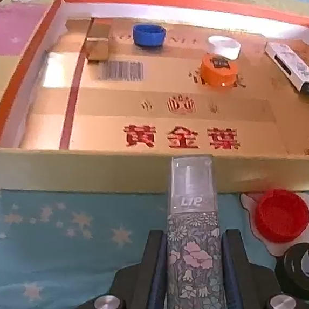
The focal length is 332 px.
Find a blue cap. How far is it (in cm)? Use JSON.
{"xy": [149, 36], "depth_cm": 27.8}
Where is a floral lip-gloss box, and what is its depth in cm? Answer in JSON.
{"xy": [195, 262], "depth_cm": 11.2}
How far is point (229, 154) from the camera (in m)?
0.17
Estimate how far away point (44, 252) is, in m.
0.14
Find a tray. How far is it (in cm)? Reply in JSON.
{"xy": [102, 170], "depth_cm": 16.1}
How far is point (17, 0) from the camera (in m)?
0.34
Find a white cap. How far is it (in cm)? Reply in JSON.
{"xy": [223, 46], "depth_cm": 28.7}
